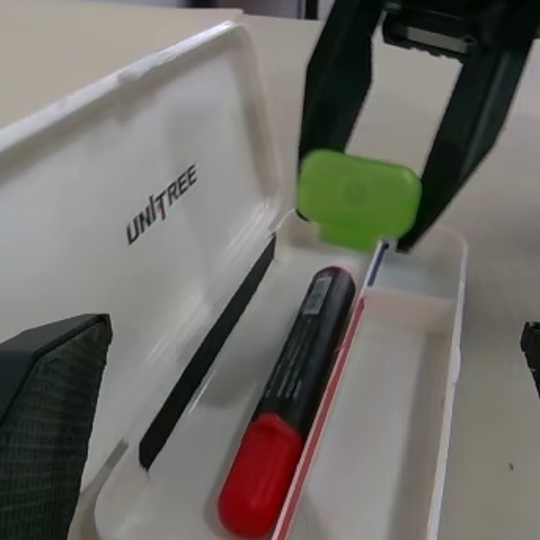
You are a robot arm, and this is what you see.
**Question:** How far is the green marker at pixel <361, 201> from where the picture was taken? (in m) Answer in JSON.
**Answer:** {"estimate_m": 0.162}

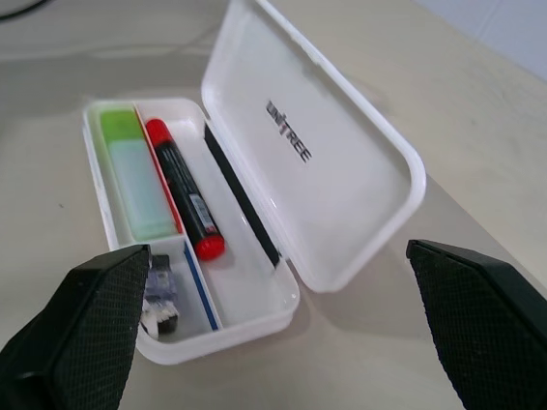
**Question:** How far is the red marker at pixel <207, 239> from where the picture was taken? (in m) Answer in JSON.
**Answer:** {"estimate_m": 0.215}

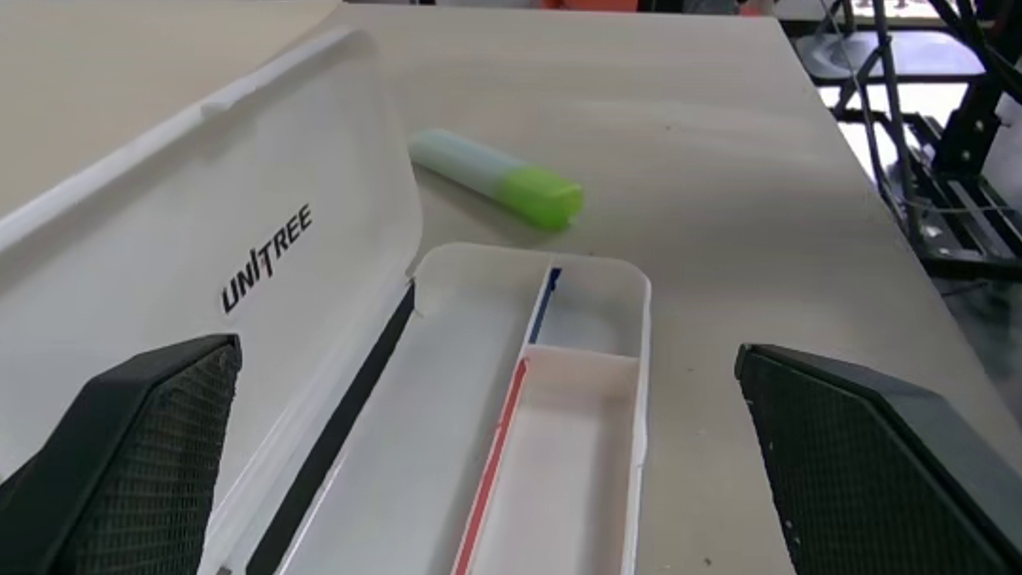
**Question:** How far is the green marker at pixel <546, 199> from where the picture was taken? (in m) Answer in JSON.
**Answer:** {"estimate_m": 0.333}

